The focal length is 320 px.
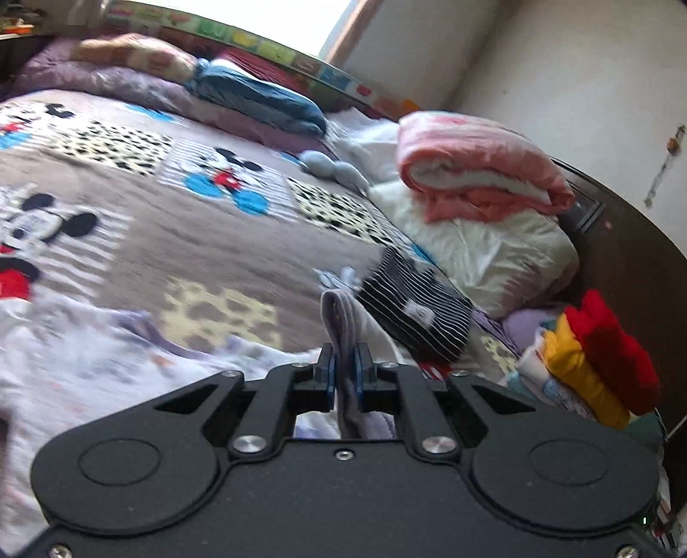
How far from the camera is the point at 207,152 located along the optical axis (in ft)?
2.383

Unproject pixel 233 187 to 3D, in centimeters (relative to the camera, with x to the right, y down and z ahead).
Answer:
(-23.6, -18.6, 63.0)

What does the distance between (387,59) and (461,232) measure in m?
1.224

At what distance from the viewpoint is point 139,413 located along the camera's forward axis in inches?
2.45

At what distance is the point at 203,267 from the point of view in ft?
1.275

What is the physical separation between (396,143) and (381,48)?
0.703 m

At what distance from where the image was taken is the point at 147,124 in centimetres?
70.2

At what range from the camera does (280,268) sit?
47.2 cm

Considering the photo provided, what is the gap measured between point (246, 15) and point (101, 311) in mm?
1661

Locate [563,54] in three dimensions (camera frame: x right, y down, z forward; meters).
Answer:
(1.084, -1.096, 1.002)

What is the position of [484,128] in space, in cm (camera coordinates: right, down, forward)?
(44.8, -47.4, 88.2)

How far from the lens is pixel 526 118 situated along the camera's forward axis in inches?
47.95

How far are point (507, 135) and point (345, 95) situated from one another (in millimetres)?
946

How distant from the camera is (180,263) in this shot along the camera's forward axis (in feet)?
1.209

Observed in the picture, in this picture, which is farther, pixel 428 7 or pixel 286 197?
pixel 428 7

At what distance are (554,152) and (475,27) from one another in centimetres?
102.2

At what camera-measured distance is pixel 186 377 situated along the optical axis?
233 millimetres

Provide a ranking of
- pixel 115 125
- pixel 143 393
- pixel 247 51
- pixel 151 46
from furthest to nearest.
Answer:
pixel 247 51, pixel 151 46, pixel 115 125, pixel 143 393

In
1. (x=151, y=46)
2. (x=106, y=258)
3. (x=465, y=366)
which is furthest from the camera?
(x=151, y=46)

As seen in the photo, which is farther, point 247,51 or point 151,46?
point 247,51

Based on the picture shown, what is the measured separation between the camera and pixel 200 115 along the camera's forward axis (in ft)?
3.028

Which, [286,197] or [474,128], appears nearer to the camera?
[286,197]

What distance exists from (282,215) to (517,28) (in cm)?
185.5
